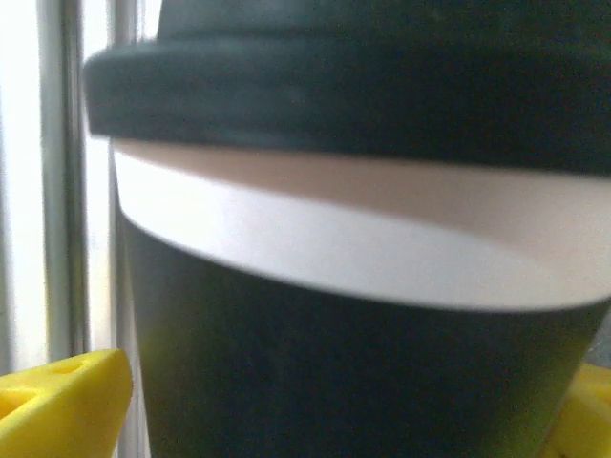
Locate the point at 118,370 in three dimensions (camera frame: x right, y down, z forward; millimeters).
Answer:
(-45, 34, 88)

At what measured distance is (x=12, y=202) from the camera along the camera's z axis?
0.326 feet

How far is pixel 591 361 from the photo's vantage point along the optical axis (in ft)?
0.47

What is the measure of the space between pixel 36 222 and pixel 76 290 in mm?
22

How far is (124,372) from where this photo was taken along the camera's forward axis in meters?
0.09

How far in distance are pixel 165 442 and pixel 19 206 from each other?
75 mm

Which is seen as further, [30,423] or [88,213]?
[88,213]

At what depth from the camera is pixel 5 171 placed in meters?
0.10

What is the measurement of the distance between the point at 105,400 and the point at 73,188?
57mm

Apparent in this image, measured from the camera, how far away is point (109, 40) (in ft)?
0.34

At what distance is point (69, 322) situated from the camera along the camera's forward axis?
0.11 meters

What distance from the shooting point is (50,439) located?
0.217 feet

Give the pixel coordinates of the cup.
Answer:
[354, 239]

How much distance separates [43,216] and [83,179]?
0.047ft

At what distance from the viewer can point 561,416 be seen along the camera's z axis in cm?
6.9

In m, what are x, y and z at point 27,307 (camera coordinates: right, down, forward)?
(-0.079, 0.023, 0.104)

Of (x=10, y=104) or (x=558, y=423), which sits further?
(x=10, y=104)
